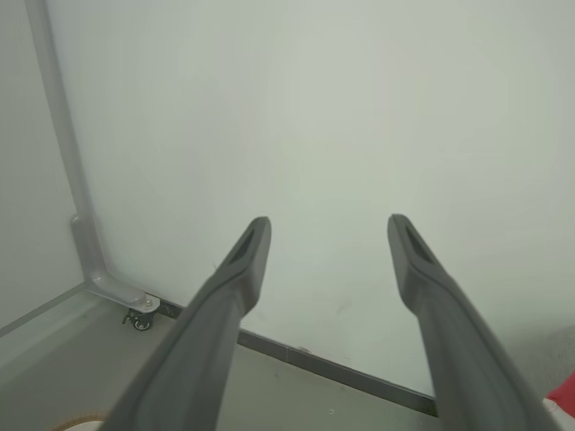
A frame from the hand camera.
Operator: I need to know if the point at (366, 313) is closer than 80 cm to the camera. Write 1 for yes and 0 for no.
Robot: 1
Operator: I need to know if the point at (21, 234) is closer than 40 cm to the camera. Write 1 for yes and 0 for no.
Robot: 0
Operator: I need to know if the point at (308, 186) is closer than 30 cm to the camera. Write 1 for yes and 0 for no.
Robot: 0
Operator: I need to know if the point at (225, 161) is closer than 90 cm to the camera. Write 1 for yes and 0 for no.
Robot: 1
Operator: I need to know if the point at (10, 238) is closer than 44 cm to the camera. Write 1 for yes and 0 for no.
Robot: 0
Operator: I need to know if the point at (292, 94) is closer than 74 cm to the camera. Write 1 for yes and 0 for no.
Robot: 1
